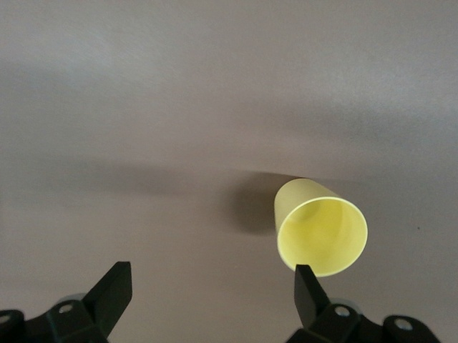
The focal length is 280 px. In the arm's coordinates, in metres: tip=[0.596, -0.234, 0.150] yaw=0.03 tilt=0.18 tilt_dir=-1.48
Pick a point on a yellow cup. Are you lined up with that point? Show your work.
Yellow cup: pixel (322, 229)
Going straight down, the gripper lands at: (220, 195)
Error right in the image ≈ 0.106 m
Error up in the image ≈ -0.028 m
Image right, in the arm's axes = (cos(yaw), sin(yaw)) = (cos(0.03), sin(0.03)) = (1.000, 0.030)
Image up, in the arm's axes = (-sin(yaw), cos(yaw)) = (-0.030, 1.000)
Move = error right × image right + error up × image up = 0.106 × (1.000, 0.030) + (-0.028) × (-0.030, 1.000) = (0.107, -0.025) m
New position = tip + move = (0.596, -0.234) + (0.107, -0.025) = (0.703, -0.259) m
Length of the move = √(0.107² + (-0.025)²) = 0.110 m
Lined up (within 0.02 m)? 0.110 ≥ 0.02, so no
